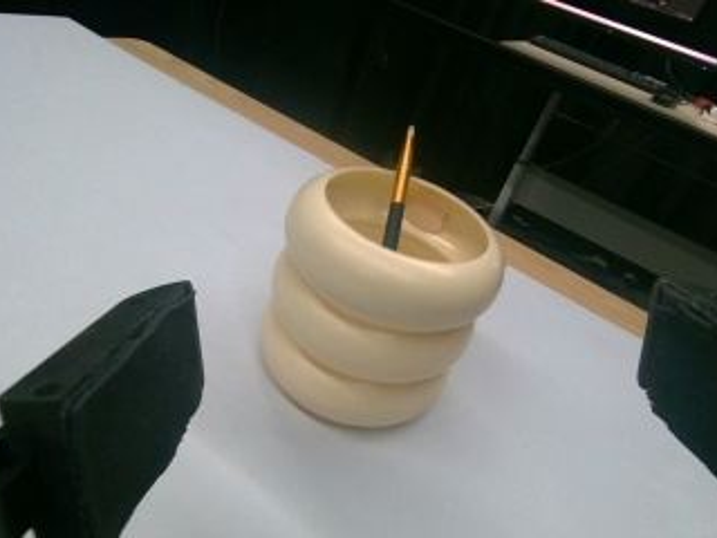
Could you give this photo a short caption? Cream ringed pot on a white surface
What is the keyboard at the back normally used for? It is normally used for typing on a computer.
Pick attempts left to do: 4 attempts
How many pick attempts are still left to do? There are 4 attempts left to do.
How far is the pen at x=397, y=191 from me, looking through this camera in inches? Round it. 10
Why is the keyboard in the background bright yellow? It isn't yellow; it's dark.
distance camera the holder at x=382, y=308
I need it in inches. Round it. 8
